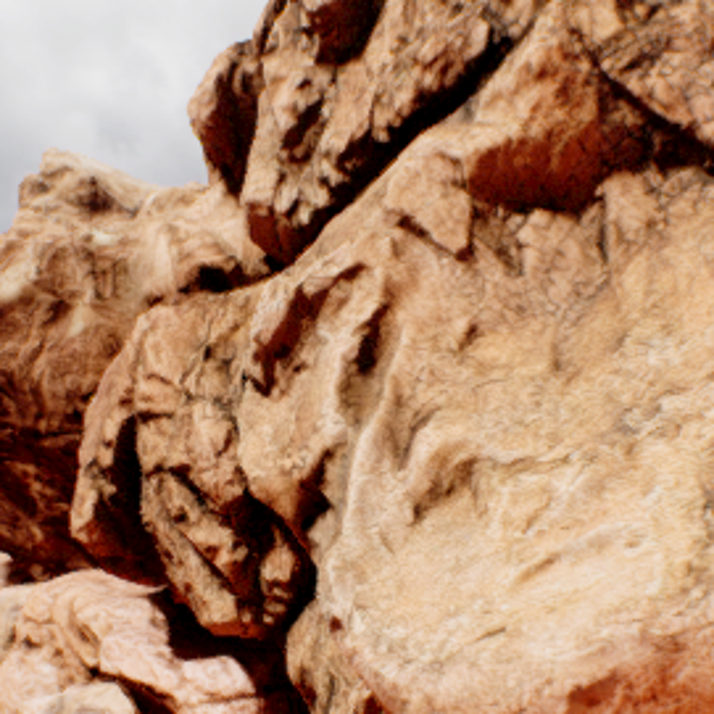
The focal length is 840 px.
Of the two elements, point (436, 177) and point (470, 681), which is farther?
point (436, 177)

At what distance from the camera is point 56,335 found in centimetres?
3189

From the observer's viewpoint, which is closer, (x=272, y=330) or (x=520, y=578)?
(x=520, y=578)

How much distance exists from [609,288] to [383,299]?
5.21 m

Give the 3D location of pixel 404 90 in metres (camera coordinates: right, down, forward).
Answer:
(1.02, -6.14, 21.18)

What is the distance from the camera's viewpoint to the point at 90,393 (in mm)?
31320

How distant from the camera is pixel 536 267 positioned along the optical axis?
19370mm

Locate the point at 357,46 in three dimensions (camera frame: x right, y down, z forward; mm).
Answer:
(-116, -7698, 22739)

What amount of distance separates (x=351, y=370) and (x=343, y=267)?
2299mm

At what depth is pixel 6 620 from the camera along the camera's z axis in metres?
35.4

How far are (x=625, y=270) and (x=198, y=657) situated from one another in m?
15.8

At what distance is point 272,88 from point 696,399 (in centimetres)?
1347

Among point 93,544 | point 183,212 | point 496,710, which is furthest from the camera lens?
point 183,212

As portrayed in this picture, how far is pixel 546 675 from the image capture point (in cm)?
1228

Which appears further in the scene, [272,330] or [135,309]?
[135,309]

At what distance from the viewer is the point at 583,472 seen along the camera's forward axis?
49.3ft

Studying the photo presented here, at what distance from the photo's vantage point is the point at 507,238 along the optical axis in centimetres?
1977

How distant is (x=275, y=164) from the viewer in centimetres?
2335

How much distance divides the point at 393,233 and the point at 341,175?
156 inches

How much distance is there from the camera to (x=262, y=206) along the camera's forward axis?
2347 cm

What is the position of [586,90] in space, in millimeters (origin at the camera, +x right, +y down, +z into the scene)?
(5007, -5768, 20291)

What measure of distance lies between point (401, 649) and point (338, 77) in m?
15.3

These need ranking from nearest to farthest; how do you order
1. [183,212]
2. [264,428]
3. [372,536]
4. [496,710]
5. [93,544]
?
[496,710] → [372,536] → [264,428] → [93,544] → [183,212]
